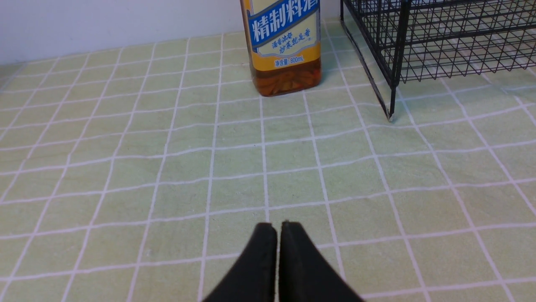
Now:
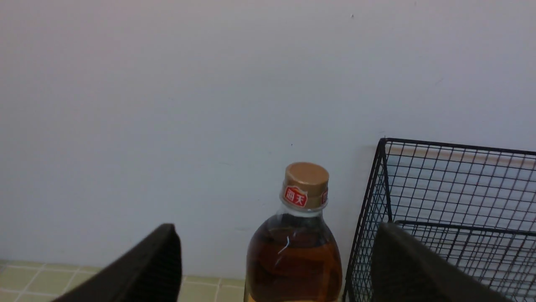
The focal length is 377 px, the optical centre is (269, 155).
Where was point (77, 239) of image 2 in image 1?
[78, 21]
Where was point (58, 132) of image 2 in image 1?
out of view
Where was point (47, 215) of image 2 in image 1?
out of view
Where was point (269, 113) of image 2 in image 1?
out of view
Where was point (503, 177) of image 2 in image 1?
out of view
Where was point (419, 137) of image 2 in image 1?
out of view
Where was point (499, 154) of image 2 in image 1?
out of view
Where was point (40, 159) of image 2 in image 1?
out of view
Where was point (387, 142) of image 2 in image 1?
out of view
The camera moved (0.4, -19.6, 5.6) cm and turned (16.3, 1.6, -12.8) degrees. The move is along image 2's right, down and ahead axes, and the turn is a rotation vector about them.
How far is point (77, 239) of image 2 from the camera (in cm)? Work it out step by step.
Match in image 1: (78, 21)
Lens distortion: small
Corrected for the turn = (78, 21) rotated by (-16.3, -1.6, 12.8) degrees = (100, 95)
Shift in y = 95 − 239 = -144 px
Pixels from centre = 95 − 155 = -60 px
Depth = (focal length × move down − pixels from centre × move ahead) / shift = (377 × (-19.6) − (-60) × 5.6) / (-144) = (-7389.2 − (-336)) / (-144) = -7053.2 / (-144) = 49.0 cm
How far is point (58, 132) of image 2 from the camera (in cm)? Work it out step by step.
Match in image 1: out of view, so can't triangulate
Estimated depth ≈ 42.3 cm
